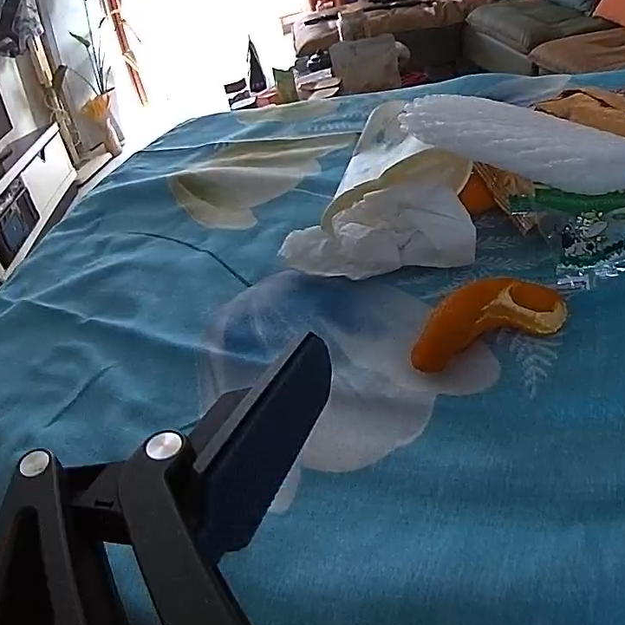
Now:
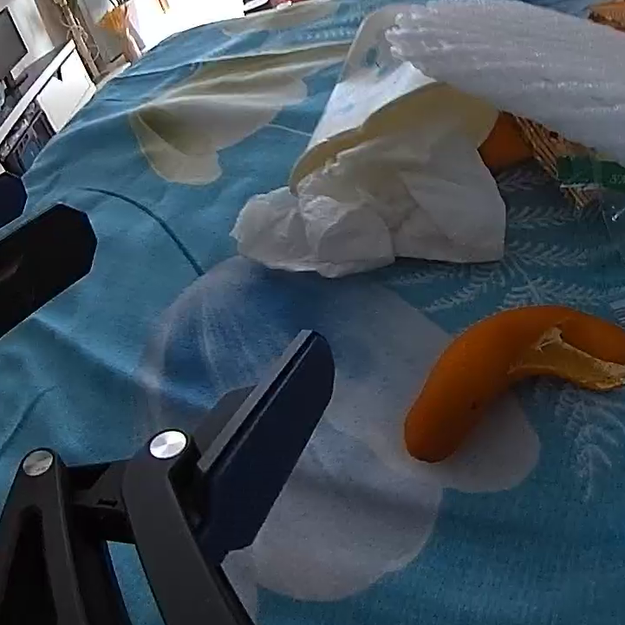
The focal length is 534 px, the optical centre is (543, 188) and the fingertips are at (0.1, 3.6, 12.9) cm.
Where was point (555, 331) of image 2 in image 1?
[506, 293]
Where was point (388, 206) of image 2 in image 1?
[397, 233]
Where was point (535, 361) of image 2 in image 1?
[495, 312]
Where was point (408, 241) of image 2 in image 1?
[410, 254]
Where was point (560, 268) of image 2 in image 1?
[512, 268]
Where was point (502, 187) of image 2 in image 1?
[474, 222]
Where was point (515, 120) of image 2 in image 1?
[482, 178]
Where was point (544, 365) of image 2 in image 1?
[501, 315]
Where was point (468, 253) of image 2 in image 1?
[450, 261]
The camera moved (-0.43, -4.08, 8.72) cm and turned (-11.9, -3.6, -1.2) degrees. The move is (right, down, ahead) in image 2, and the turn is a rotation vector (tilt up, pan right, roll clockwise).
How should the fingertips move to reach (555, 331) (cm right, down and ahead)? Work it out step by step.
Match in image 1: (506, 293)
Lens distortion: small
With the camera's turn undone = (506, 293) rotated by (11.9, 3.6, 1.2) degrees = (539, 180)
Shift in y = 180 - 331 = -151 px
Pixels from centre = 180 - 188 = -8 px
Depth = (focal length * move down - pixels from centre * move ahead) / shift = (534 * (-4.08) - (-8) * 8.72) / (-151) = (-2178.72 - (-69.76)) / (-151) = -2108.96 / (-151) = 14.0 cm
Right of the camera = (x - centre x) * depth / focal length = (555 - 543) * 14.0 / 534 = 0.3 cm
Down from the camera = (y - centre y) * depth / focal length = (331 - 188) * 14.0 / 534 = 3.7 cm
From the fingertips = (right, down, depth) - fingertips = (0.3, 3.7, 14.0) - (0.1, 3.6, 12.9) = (0.2, 0.1, 1.1) cm
Would closing now pinch that exact spot? maybe
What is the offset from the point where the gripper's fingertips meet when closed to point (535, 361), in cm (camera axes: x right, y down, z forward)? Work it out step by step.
Match in image 1: (495, 312)
Lens distortion: small
With the camera's turn undone = (495, 312) rotated by (11.9, 3.6, 1.2) degrees = (528, 198)
Shift in y = 198 - 361 = -163 px
Pixels from centre = 198 - 188 = 10 px
Depth = (focal length * move down - pixels from centre * move ahead) / shift = (534 * (-4.08) - 10 * 8.72) / (-163) = (-2178.72 - 87.2) / (-163) = -2265.92 / (-163) = 13.9 cm
Right of the camera ≈ -0.2 cm
Down from the camera ≈ 4.7 cm
From the fingertips = (right, down, depth) - fingertips = (-0.2, 4.7, 13.9) - (0.1, 3.6, 12.9) = (-0.3, 1.1, 1.0) cm
Would closing now pinch that exact spot? maybe
